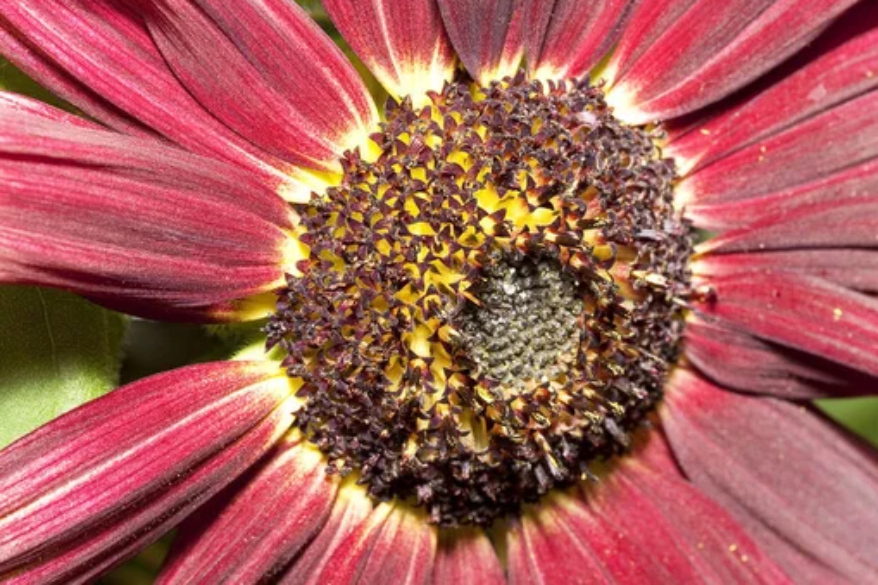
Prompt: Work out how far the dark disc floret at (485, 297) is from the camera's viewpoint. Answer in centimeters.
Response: I'd estimate 19.0 cm.

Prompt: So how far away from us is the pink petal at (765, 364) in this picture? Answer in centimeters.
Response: Depth: 20.0 cm.

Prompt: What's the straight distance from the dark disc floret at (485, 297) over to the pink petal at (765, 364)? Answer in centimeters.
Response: That's roughly 3.0 cm.

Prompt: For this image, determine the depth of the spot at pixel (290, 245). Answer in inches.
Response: Somewhere near 7.4 in.

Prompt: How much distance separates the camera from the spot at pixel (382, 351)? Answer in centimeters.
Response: 18.6 cm from the camera.

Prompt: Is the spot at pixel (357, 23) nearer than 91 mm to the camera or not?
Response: no

